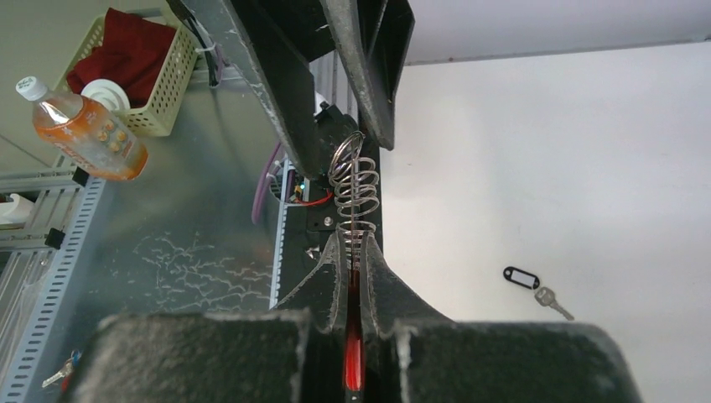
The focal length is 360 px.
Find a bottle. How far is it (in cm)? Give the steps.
Position in the image: (84, 126)
Endpoints: (61, 151), (97, 102)
Size in the image = √((97 - 61)² + (151 - 102)²) = 61 px
Physical size ≈ 9.4 cm
Distance = focal length × physical size / size in the image = 360 × 9.4 / 61 = 55.5 cm
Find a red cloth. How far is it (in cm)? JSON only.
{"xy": [126, 59], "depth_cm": 71.9}
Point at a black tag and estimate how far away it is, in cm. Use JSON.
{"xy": [521, 277], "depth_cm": 49.9}
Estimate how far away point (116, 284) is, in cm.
55.3
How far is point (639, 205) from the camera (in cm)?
53.0
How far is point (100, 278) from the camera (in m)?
0.56
